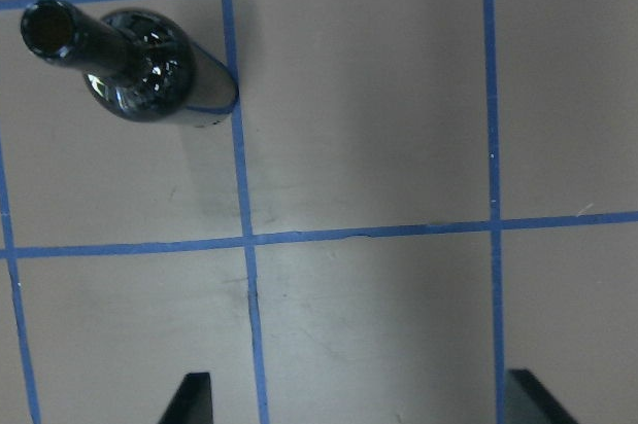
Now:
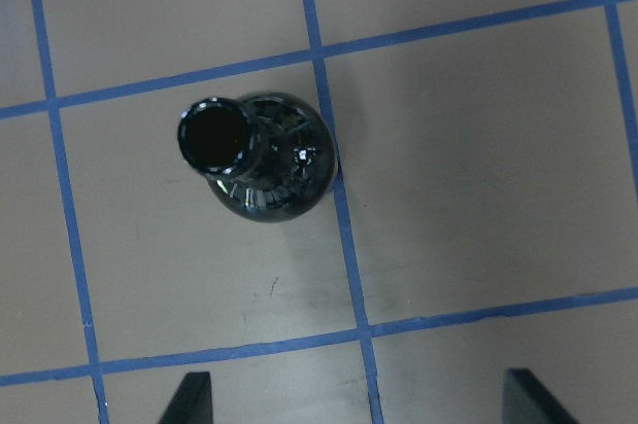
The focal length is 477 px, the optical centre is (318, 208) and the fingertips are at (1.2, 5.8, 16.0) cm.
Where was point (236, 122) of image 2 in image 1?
[66, 19]
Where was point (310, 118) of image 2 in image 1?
[177, 40]
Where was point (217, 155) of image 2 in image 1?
[50, 43]
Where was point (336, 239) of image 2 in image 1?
[230, 157]
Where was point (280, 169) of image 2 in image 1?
[136, 71]
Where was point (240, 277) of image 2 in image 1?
[143, 183]
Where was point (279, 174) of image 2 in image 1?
[135, 75]
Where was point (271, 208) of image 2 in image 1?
[142, 109]
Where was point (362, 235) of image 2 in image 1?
[253, 156]
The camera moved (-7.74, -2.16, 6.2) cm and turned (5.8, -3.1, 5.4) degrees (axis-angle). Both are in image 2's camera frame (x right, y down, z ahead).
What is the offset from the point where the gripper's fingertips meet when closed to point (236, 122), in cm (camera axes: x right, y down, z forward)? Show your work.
Same point in image 1: (66, 19)
Lens distortion: small
Without the rotation = (66, 19) rotated by (-5.8, 3.1, -5.4) degrees = (92, 99)
Shift in x = 92 - 236 = -144 px
Pixels from centre = 92 - 318 = -226 px
Depth = (focal length × move right - pixels from centre × move ahead) / shift = (477 × (-7.74) - (-226) × 6.2) / (-144) = (-3691.98 - (-1401.2)) / (-144) = -2290.78 / (-144) = 15.9 cm
Right of the camera = (x - centre x) × depth / focal length = (236 - 318) × 15.9 / 477 = -2.7 cm
Down from the camera = (y - centre y) × depth / focal length = (122 - 208) × 15.9 / 477 = -2.9 cm
Offset = (right, down, depth) - fingertips = (-2.7, -2.9, 15.9) - (1.2, 5.8, 16.0) = (-3.9, -8.7, -0.1) cm
Between the fingers? no
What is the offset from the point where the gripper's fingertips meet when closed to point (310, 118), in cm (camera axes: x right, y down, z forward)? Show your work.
Same point in image 1: (177, 40)
Lens distortion: small
Without the rotation = (177, 40) rotated by (-5.8, 3.1, -5.4) degrees = (196, 107)
Shift in x = 196 - 310 = -114 px
Pixels from centre = 196 - 318 = -122 px
Depth = (focal length × move right - pixels from centre × move ahead) / shift = (477 × (-7.74) - (-122) × 6.2) / (-114) = (-3691.98 - (-756.4)) / (-114) = -2935.58 / (-114) = 25.8 cm
Right of the camera = (x - centre x) × depth / focal length = (310 - 318) × 25.8 / 477 = -0.4 cm
Down from the camera = (y - centre y) × depth / focal length = (118 - 208) × 25.8 / 477 = -4.9 cm
Offset = (right, down, depth) - fingertips = (-0.4, -4.9, 25.8) - (1.2, 5.8, 16.0) = (-1.6, -10.7, 9.8) cm
Between the fingers? no
